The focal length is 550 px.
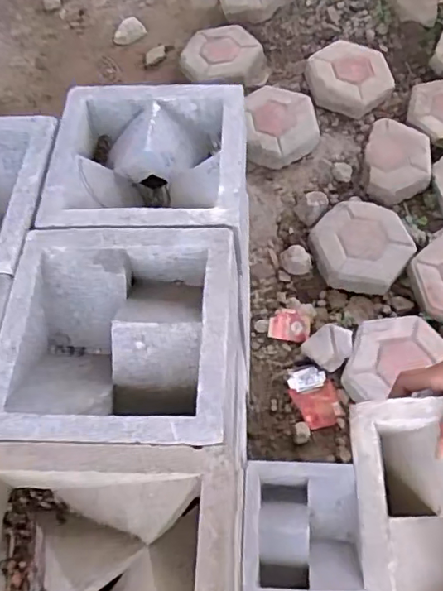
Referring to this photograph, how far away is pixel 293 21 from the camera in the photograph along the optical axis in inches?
57.44

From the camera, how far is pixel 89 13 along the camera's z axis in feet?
5.084

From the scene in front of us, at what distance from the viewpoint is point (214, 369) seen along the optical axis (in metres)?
0.450

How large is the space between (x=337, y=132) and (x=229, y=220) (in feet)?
2.910

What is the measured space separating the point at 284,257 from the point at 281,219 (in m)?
0.103

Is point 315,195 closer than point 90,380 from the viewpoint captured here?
No

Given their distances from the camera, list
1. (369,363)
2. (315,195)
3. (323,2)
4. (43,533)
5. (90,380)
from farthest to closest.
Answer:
(323,2), (315,195), (369,363), (90,380), (43,533)

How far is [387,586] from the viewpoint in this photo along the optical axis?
0.446 m

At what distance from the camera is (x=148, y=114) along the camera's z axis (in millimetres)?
606

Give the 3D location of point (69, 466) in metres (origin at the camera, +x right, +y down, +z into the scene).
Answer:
(-0.115, 0.129, 0.426)

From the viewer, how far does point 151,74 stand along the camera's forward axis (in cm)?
144.1

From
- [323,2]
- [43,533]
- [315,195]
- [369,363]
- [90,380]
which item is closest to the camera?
[43,533]

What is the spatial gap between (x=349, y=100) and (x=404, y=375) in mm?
956

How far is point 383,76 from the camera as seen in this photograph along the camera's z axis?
130.6 cm

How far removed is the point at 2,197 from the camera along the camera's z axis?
23.89 inches

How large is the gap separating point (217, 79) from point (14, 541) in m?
1.222

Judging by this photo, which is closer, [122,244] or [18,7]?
[122,244]

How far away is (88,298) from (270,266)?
26.88 inches

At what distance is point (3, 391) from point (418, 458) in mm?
370

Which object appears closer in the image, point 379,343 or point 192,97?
point 192,97

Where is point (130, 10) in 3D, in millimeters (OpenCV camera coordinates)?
(-264, -827, 1559)

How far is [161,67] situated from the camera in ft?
4.703

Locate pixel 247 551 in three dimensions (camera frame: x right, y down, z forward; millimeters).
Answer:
(39, 377, 827)
